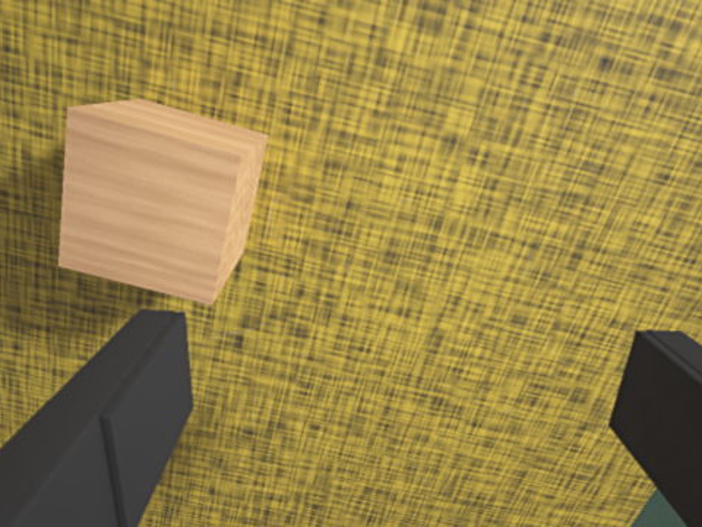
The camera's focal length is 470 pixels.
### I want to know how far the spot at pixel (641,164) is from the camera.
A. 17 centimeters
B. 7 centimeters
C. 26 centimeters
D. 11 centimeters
A

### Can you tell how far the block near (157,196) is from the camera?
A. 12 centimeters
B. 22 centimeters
A

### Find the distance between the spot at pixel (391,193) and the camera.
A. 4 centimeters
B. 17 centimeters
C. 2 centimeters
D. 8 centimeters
B

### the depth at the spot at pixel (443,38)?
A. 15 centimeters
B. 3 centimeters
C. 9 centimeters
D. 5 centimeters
A

